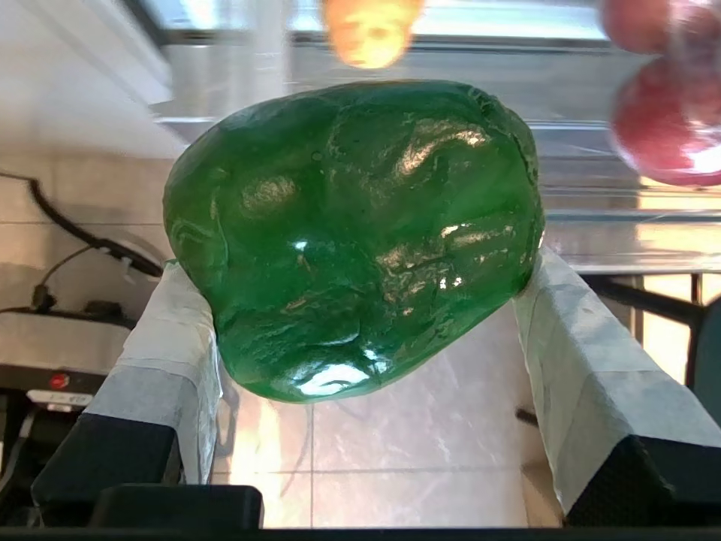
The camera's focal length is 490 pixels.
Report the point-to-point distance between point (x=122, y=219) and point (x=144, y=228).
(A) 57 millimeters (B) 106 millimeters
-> (A) 57 millimeters
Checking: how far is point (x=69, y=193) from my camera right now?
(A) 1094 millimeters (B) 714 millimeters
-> (A) 1094 millimeters
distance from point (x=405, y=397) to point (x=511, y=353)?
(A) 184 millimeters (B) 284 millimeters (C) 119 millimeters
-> (B) 284 millimeters
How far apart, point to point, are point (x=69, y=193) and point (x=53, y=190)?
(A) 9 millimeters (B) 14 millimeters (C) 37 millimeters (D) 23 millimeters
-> (C) 37 millimeters
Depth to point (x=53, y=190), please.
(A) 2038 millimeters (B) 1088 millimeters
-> (B) 1088 millimeters
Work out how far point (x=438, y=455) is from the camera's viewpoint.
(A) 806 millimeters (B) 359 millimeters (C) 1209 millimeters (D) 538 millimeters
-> (C) 1209 millimeters
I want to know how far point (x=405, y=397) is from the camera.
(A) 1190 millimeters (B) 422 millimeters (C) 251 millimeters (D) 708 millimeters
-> (A) 1190 millimeters
